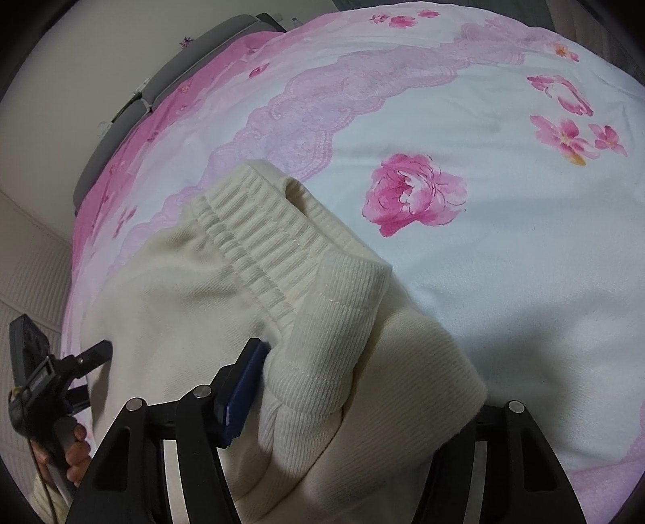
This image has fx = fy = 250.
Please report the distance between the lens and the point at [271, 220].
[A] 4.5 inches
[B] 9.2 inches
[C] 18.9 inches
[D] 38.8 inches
[A] 4.5 inches
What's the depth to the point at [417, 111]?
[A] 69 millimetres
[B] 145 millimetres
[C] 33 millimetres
[B] 145 millimetres
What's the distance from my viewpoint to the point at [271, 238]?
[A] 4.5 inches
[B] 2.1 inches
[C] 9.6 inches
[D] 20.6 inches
[A] 4.5 inches
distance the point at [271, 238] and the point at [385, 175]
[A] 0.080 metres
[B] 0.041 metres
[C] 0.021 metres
[A] 0.080 metres
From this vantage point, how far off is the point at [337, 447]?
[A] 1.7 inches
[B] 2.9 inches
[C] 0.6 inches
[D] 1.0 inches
[B] 2.9 inches
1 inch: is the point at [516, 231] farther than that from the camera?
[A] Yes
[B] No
[A] Yes
